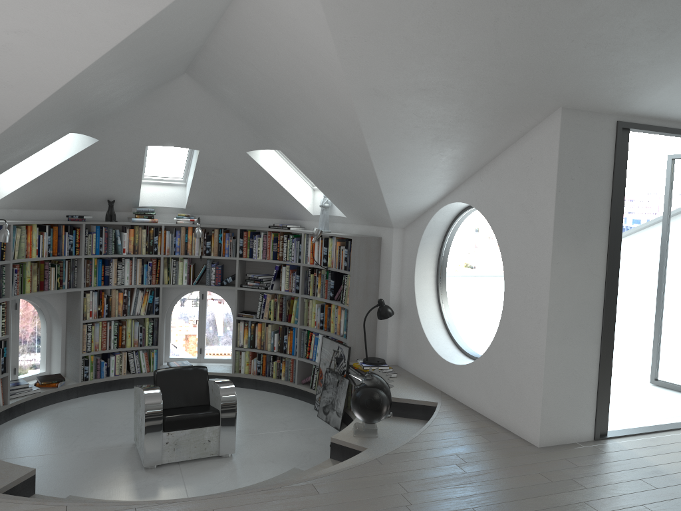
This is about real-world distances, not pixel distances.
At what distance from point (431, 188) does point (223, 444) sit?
3.02 meters

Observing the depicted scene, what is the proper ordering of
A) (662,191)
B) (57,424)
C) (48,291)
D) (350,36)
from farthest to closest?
(662,191), (48,291), (57,424), (350,36)

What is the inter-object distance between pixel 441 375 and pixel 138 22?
402 centimetres

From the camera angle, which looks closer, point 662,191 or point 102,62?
point 102,62

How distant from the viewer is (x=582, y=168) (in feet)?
14.0

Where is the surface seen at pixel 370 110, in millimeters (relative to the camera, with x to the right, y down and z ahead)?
(197, -851, 3931)

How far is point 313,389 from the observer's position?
7.03 meters

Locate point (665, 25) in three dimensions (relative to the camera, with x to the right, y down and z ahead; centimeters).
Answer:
(187, -122, 339)

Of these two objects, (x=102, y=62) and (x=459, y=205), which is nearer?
(x=102, y=62)

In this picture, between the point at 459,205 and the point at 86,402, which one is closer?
the point at 459,205

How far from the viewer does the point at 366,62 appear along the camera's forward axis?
3433mm

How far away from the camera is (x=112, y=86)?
420cm

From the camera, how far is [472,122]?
424 cm

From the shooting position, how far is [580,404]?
441cm

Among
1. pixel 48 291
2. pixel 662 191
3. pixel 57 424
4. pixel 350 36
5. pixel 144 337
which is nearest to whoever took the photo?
pixel 350 36

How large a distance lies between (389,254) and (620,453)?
2899 millimetres

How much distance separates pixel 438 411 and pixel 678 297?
23307 mm

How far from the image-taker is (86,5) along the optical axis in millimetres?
2781

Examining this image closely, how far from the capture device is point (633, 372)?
6518 millimetres

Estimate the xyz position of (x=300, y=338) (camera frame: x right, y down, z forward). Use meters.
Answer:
(-0.49, 1.22, 7.18)

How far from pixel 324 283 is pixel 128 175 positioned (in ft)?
8.47

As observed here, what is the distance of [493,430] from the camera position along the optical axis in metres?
4.59

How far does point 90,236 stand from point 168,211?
1.06m
